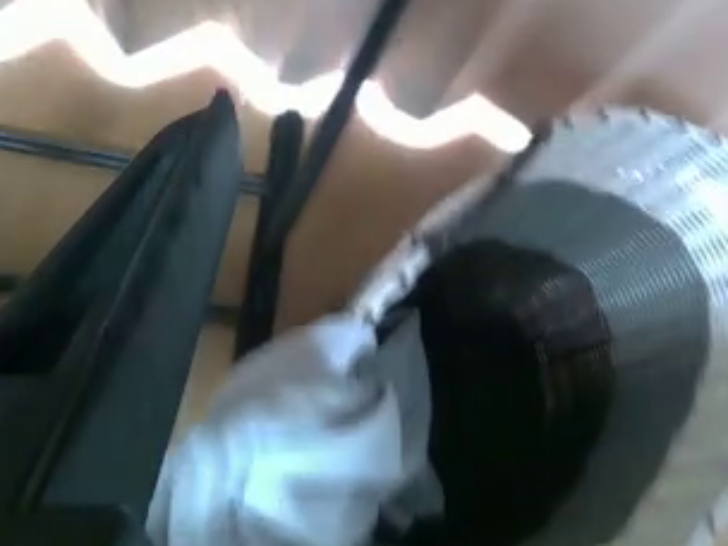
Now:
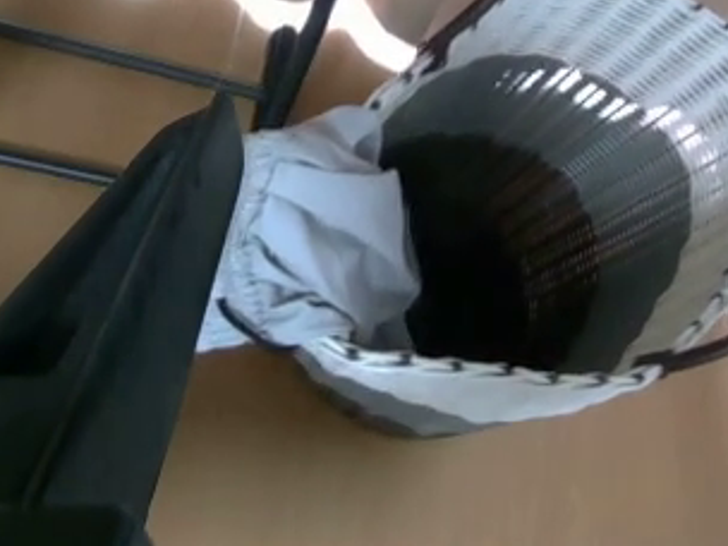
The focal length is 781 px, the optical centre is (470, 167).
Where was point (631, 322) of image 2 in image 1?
[648, 447]
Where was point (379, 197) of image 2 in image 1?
[379, 427]
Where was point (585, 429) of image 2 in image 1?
hidden
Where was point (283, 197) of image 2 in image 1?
[276, 466]
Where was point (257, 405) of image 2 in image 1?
hidden
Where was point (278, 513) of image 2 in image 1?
out of view
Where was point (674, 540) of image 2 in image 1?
out of view
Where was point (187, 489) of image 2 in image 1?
out of view
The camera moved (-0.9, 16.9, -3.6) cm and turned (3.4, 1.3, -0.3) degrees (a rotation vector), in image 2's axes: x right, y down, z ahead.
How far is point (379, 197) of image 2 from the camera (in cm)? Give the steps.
Match in image 1: (379, 427)
Lens distortion: small
Without the rotation = (379, 427) rotated by (-3.4, -1.3, 0.3) degrees = (357, 480)
Disparity in y = 480 - 197 = 283 px
Pixels from centre = 480 - 167 = 313 px
Depth = (focal length · move down - pixels from centre · move ahead) / disparity = (781 · 16.9 - 313 · (-3.6)) / 283 = (13198.9 - (-1126.8)) / 283 = 14325.7 / 283 = 50.6 cm
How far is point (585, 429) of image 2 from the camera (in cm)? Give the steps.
Match in image 1: hidden, so can't triangulate
Estimated depth ≈ 100.0 cm
